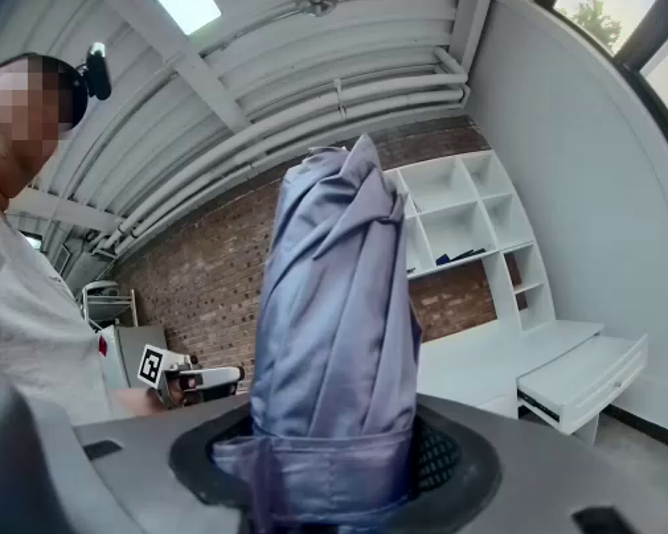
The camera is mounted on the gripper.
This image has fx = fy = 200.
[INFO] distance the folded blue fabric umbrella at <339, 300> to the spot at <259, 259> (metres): 1.6
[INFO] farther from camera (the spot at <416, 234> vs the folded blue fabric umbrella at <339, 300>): spot at <416, 234>
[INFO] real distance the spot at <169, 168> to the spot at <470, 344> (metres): 2.9
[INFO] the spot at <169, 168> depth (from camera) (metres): 1.6
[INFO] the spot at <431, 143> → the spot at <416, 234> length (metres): 0.9
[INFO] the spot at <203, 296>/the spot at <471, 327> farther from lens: spot at <203, 296>
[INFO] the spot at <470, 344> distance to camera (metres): 1.0
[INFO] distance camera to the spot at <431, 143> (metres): 1.4
